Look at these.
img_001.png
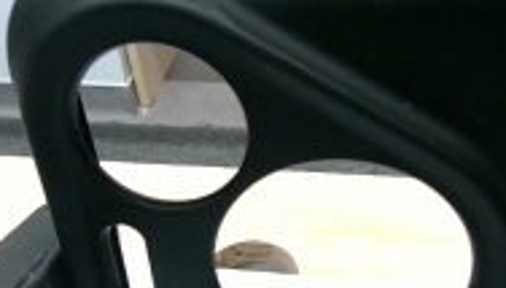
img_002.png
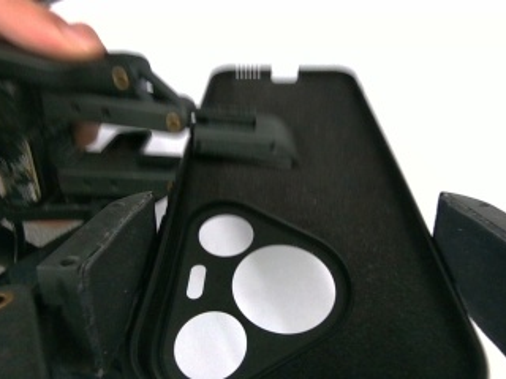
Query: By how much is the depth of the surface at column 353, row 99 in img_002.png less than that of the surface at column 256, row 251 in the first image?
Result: 0.042 m
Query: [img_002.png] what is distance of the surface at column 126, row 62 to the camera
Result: 0.114 m
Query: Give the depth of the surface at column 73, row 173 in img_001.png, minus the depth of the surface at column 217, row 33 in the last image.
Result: -0.235 m
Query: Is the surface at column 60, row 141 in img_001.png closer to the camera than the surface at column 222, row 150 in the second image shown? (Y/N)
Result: Y
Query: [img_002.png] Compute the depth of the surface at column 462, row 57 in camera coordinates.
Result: 0.257 m
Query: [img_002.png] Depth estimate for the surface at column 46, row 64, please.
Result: 0.109 m
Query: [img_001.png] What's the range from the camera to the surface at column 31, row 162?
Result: 0.382 m
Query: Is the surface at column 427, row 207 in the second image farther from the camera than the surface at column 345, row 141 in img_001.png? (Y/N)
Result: Y
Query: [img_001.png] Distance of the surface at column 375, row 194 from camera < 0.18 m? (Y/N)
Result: N
